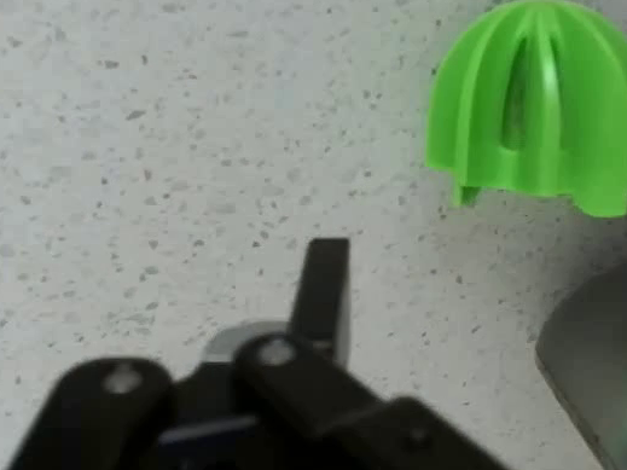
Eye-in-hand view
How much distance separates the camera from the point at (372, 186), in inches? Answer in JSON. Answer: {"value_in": 10.7}
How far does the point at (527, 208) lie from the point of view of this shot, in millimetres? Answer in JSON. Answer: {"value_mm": 291}
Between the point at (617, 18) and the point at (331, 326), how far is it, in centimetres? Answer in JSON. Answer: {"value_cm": 16.8}
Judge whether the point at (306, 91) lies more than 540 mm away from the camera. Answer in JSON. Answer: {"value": false}
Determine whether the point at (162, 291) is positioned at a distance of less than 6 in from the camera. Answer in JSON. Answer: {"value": false}
